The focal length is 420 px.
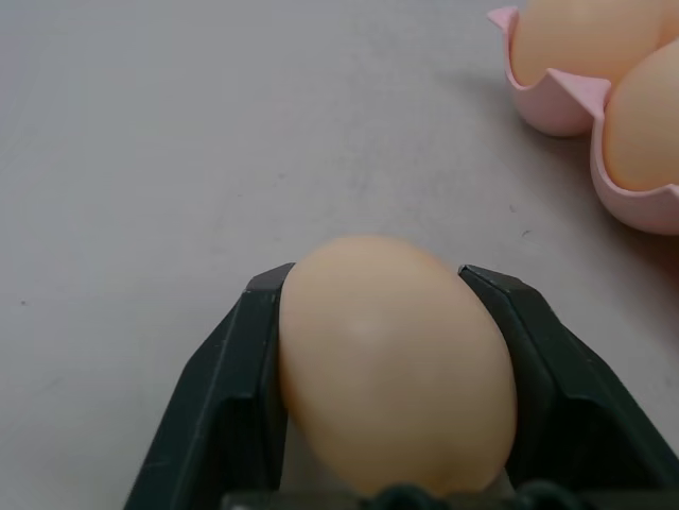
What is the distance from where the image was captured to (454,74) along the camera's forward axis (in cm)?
15.4

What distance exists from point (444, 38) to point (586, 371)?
0.147 meters

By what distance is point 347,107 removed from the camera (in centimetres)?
14.0

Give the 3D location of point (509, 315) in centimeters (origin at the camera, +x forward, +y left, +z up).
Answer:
(7.4, -3.0, -1.0)

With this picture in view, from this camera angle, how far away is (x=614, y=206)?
111mm

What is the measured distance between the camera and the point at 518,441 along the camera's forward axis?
0.068 metres

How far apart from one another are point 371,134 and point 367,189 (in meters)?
0.024

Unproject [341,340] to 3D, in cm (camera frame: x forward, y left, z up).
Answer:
(6.6, 0.0, -1.3)

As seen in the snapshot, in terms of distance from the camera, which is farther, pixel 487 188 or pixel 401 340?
pixel 487 188

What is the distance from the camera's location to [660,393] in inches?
3.44

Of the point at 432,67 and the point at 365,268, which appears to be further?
the point at 432,67

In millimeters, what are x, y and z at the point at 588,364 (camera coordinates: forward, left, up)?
(64, -38, -16)

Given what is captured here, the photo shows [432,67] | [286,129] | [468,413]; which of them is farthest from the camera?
[432,67]

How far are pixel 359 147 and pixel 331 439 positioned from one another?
0.091 metres

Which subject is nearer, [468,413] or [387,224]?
[468,413]

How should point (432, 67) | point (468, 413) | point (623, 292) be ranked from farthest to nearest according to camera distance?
point (432, 67) > point (623, 292) > point (468, 413)

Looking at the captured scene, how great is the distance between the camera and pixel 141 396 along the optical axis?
0.081 metres

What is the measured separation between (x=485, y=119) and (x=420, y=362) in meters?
0.106

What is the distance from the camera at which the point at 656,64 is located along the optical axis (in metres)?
0.097

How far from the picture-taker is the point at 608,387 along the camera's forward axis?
6.1cm

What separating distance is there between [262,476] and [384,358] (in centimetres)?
2.7

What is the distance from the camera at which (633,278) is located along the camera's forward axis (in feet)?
0.351
